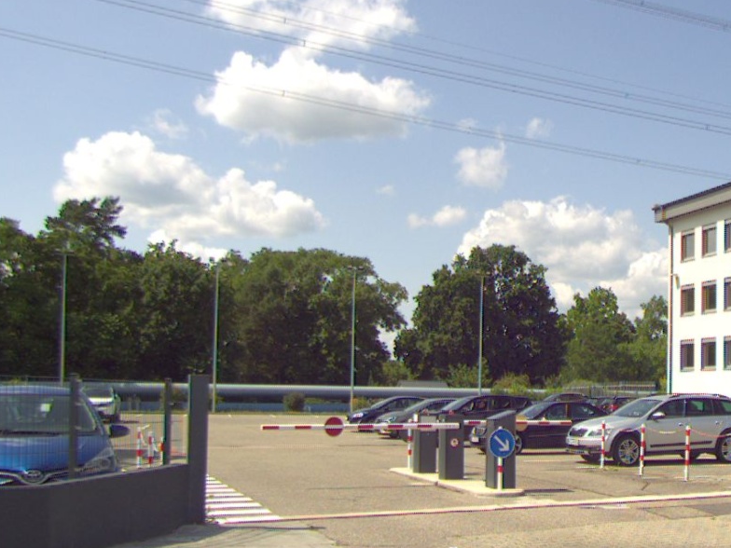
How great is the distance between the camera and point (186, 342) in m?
77.0

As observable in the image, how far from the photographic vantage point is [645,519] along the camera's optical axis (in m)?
10.6

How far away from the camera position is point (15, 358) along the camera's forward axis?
73538 mm

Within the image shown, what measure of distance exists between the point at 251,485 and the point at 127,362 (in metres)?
63.7

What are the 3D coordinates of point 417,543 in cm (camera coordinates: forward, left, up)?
(933, -53, -268)

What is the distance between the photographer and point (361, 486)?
14.3 meters

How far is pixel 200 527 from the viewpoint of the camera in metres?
9.97

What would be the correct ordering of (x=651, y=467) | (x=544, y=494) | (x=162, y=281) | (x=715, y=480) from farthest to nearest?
1. (x=162, y=281)
2. (x=651, y=467)
3. (x=715, y=480)
4. (x=544, y=494)

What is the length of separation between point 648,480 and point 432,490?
392 centimetres

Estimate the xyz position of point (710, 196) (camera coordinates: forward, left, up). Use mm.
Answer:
(47377, -18329, 4064)

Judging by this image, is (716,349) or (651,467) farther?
(716,349)

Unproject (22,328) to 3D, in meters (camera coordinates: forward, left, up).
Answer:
(72.82, 24.79, -4.13)

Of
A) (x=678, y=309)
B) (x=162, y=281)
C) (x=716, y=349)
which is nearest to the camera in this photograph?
(x=716, y=349)

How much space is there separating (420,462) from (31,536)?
9.76 metres

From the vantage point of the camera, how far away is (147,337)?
76.0 metres

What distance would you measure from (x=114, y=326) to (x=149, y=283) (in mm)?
4339

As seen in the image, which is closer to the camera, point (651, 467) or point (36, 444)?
point (36, 444)

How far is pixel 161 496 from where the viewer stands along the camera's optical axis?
9.80 meters

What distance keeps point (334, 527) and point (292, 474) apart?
245 inches

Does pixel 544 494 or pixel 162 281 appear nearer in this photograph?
pixel 544 494

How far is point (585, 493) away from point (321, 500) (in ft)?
12.7

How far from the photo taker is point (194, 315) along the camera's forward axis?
256 ft

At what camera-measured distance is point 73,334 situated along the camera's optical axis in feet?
240
